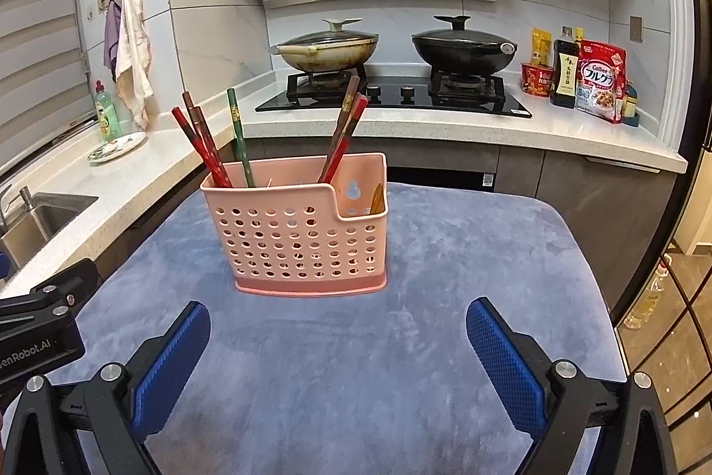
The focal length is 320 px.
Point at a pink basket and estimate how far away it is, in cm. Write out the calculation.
Pixel: (296, 238)
Edges: (218, 231), (386, 222)
Apparent size = sqrt((386 - 218)^2 + (231 - 222)^2) = 168 px
True size: about 17.9 cm
Depth = focal length * true size / apparent size = 320 * 17.9 / 168 = 34.1 cm
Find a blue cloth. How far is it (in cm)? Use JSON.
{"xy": [358, 416], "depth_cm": 24.1}
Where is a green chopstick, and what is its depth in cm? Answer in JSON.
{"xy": [233, 112], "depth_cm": 32.3}
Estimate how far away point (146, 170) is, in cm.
59.6
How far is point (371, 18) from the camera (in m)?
1.059
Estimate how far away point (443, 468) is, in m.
0.189
